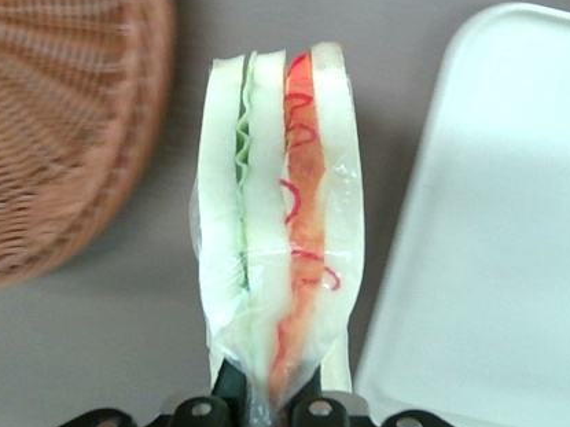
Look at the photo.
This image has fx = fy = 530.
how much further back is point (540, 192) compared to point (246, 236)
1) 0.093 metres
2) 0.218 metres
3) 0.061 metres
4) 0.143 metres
4) 0.143 metres
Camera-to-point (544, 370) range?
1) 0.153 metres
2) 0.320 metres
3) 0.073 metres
2) 0.320 metres
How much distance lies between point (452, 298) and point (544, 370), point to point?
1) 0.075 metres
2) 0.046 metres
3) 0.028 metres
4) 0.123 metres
1) 0.075 metres
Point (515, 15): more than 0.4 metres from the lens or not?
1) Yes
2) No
2) No
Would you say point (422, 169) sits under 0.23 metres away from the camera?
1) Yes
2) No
2) No
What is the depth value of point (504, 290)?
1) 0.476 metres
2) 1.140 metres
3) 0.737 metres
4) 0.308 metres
4) 0.308 metres
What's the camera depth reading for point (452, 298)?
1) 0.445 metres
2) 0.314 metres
2) 0.314 metres
